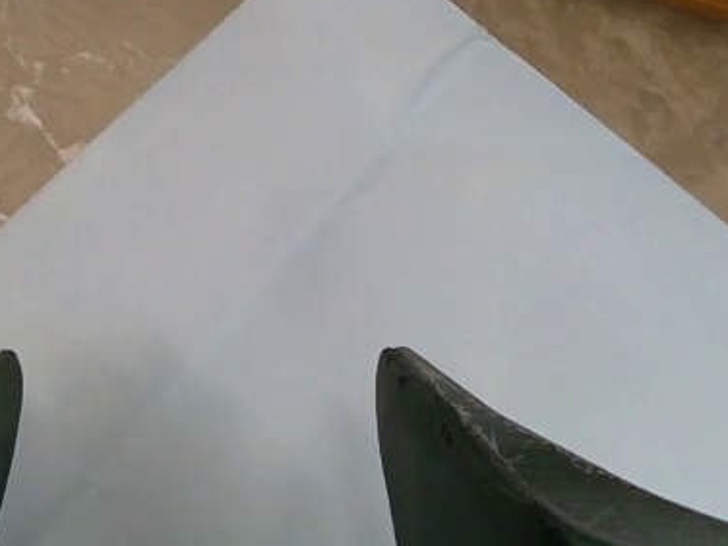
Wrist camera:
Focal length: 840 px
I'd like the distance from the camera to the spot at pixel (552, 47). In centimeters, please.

38.0cm

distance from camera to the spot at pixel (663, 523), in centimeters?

8.1cm

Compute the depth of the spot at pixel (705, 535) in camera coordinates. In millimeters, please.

78mm

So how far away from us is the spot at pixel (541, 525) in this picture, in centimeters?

7.7cm

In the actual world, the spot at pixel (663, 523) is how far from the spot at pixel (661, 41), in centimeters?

36.3cm

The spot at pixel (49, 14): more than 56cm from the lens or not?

no

